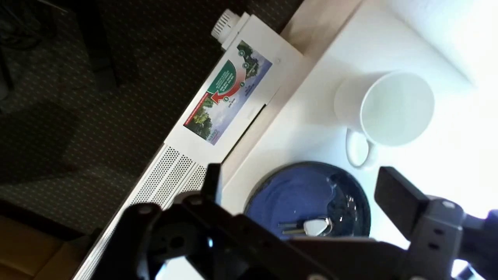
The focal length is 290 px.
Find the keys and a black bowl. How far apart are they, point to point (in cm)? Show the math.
Keys: pixel (316, 226), depth ≈ 43.5 cm
Black bowl: pixel (288, 186), depth ≈ 43.3 cm
Difference across the image ≈ 7.4 cm
Depth difference = 43.5 - 43.3 = 0.2 cm
Total distance = √(difference across the image² + depth difference²) = √(7.4² + 0.2²) = 7.4 cm
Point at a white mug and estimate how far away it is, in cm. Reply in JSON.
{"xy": [397, 109], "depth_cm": 34.9}
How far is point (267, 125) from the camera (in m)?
0.44
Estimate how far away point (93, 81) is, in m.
1.10
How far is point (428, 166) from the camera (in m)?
0.48
